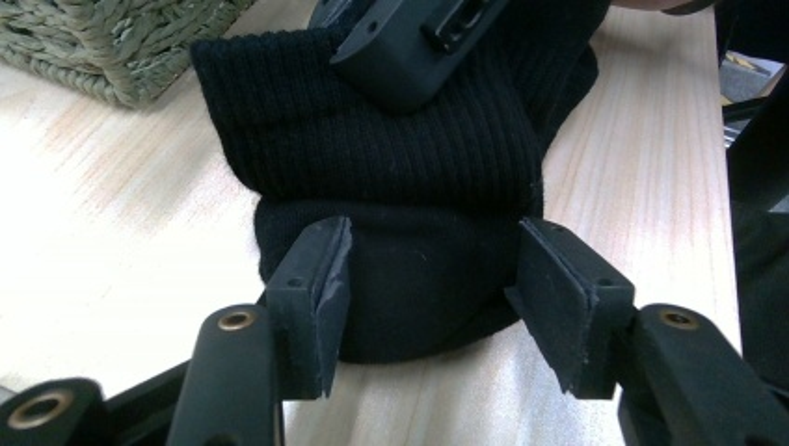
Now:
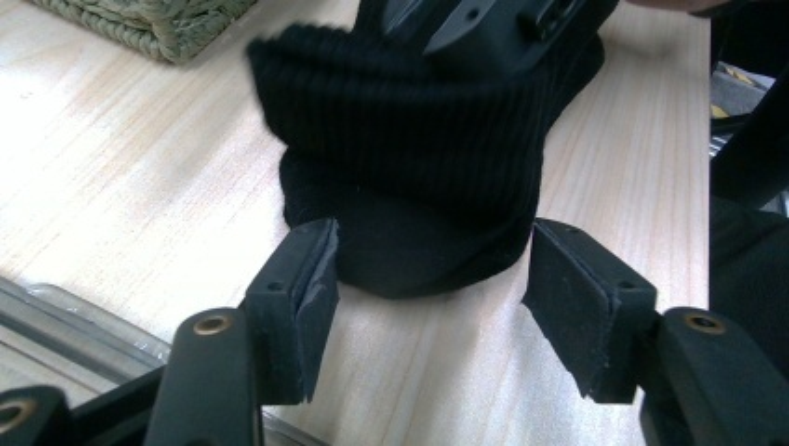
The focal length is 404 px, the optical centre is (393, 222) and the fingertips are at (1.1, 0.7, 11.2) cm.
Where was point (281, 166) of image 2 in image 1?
[256, 218]
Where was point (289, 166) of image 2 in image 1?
[265, 217]
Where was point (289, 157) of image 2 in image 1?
[264, 206]
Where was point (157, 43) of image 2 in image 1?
[112, 89]
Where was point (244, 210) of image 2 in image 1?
[226, 264]
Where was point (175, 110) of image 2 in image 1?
[136, 160]
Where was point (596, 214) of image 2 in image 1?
[609, 231]
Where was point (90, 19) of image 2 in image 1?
[39, 66]
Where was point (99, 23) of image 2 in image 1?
[49, 70]
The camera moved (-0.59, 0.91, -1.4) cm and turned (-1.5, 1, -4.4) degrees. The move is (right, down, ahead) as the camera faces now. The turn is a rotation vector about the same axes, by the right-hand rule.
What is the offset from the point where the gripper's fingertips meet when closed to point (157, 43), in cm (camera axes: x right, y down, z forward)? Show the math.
Same point in image 1: (112, 89)
Lens distortion: small
With the camera's turn undone = (112, 89) rotated by (1.5, -1, 4.4) degrees = (110, 53)
Disparity in x = 110 - 157 = -47 px
Pixels from centre = 110 - 393 = -283 px
Depth = (focal length · move right - pixels from centre · move ahead) / disparity = (404 · (-0.59) - (-283) · (-1.4)) / (-47) = (-238.36 - 396.2) / (-47) = -634.56 / (-47) = 13.5 cm
Right of the camera ≈ -8.0 cm
Down from the camera ≈ -6.1 cm
From the fingertips = (right, down, depth) - fingertips = (-8.0, -6.1, 13.5) - (1.1, 0.7, 11.2) = (-9.1, -6.8, 2.3) cm
Between the fingers? no
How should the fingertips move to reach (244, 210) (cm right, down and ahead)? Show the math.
Same point in image 1: (226, 264)
Lens distortion: small
With the camera's turn undone = (226, 264) rotated by (1.5, -1, 4.4) degrees = (216, 240)
Disparity in y = 240 - 210 = 30 px
Pixels from centre = 240 - 222 = 18 px
Depth = (focal length · move down - pixels from centre · move ahead) / disparity = (404 · 0.91 - 18 · (-1.4)) / 30 = (367.64 - (-25.2)) / 30 = 392.84 / 30 = 13.1 cm
Right of the camera = (x - centre x) · depth / focal length = (244 - 393) · 13.1 / 404 = -4.8 cm
Down from the camera = (y - centre y) · depth / focal length = (210 - 222) · 13.1 / 404 = -0.4 cm
From the fingertips = (right, down, depth) - fingertips = (-4.8, -0.4, 13.1) - (1.1, 0.7, 11.2) = (-5.9, -1.1, 1.9) cm
Between the fingers? no
